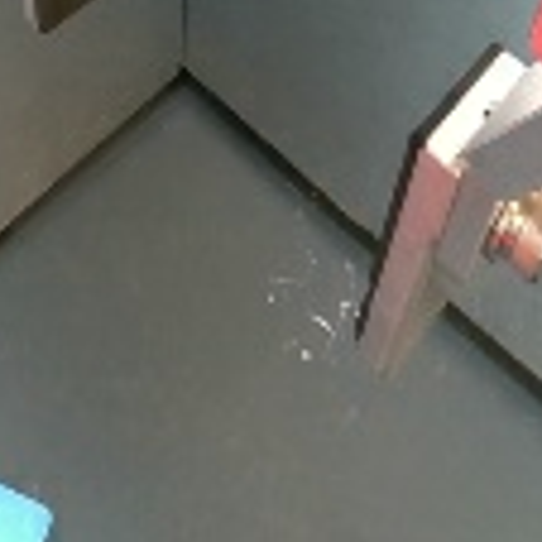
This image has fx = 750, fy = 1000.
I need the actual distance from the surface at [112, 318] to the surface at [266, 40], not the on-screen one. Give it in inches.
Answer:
5.4 inches
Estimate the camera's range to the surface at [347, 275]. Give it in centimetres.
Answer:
36.6 centimetres
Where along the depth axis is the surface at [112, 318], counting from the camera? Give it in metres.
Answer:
0.339 metres
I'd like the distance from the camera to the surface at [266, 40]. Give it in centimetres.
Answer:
39.4 centimetres
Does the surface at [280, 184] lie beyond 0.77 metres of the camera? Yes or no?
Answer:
no
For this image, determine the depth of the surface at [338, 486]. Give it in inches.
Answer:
12.3 inches
